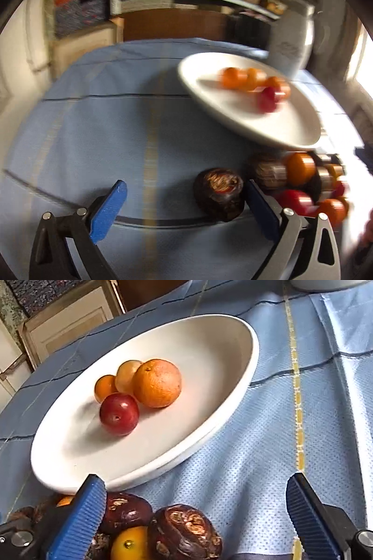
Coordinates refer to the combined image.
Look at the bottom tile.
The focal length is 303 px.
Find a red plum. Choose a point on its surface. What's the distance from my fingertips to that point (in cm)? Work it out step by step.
Where the fingertips would meet: pixel (199, 482), depth ~ 12.9 cm
Red plum: pixel (120, 414), depth ~ 26.2 cm
Ahead = object depth - fingertip depth = 26.2 - 12.9 = 13.3 cm
Right of the fingertips ~ -6.9 cm
Down from the fingertips ~ -2.3 cm
Distance = sqrt(ahead**2 + right**2 + down**2) = sqrt(13.3**2 + (-6.9)**2 + (-2.3)**2) = 15.2 cm
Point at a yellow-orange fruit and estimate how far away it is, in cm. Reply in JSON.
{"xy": [133, 556], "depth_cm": 14.5}
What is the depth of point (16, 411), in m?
0.527
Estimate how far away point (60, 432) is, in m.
0.324
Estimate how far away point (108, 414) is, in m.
0.262
